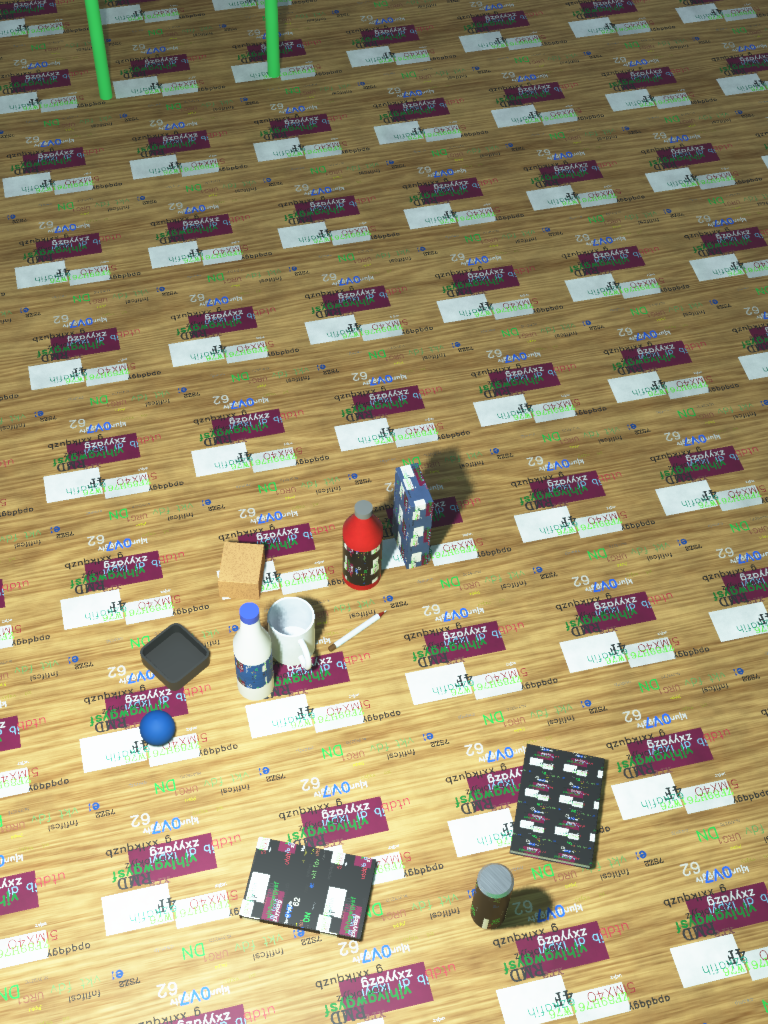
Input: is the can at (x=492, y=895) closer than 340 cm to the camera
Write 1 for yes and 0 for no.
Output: 1
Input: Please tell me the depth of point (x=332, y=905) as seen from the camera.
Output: roughly 219 cm
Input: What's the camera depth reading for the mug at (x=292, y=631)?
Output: roughly 247 cm
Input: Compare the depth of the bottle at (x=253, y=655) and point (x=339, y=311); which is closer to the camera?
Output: the bottle at (x=253, y=655)
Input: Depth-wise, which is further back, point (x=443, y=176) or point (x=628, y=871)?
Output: point (x=443, y=176)
